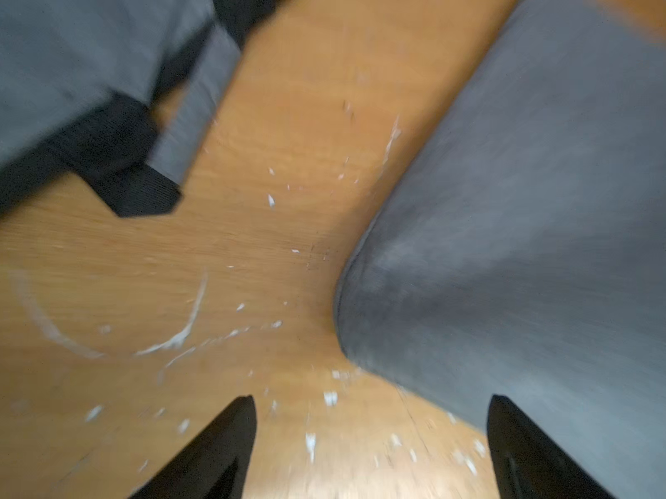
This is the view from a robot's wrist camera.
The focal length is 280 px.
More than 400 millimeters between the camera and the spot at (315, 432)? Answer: no
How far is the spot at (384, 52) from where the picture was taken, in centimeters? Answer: 23.2 centimeters
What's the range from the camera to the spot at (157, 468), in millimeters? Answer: 160 millimeters
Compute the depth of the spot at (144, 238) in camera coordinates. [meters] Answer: 0.181 meters
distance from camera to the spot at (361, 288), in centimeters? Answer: 18.1 centimeters
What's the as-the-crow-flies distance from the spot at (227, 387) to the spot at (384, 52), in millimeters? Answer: 263 millimeters
